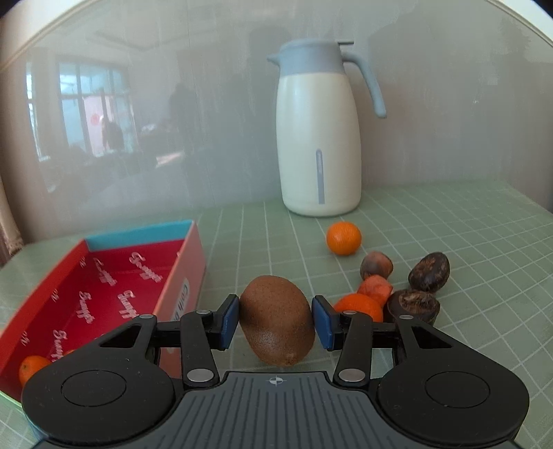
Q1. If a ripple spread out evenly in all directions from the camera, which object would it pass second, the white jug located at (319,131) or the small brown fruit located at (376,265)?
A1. The white jug.

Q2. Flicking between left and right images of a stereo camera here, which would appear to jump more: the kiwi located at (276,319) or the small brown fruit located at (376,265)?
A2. The kiwi.

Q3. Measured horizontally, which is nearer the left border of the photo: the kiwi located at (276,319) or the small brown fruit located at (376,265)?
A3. The kiwi.

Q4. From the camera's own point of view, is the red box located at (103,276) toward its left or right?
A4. Left.

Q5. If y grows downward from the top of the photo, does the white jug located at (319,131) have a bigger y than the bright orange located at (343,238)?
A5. No.

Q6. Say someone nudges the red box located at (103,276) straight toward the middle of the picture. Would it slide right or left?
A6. Right.

